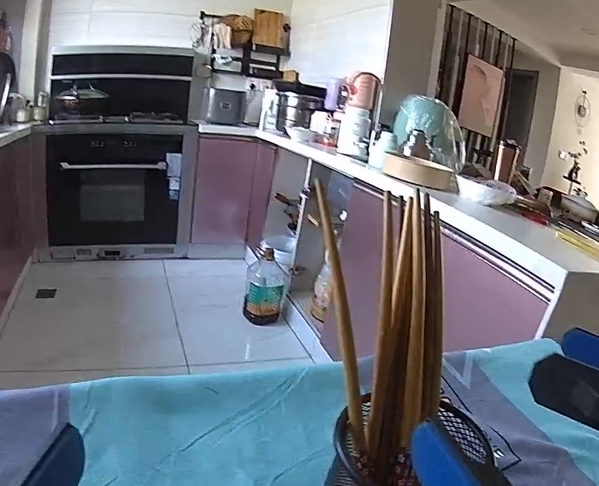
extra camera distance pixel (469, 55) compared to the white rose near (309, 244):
not in view
oven (x, y):
(115, 195)
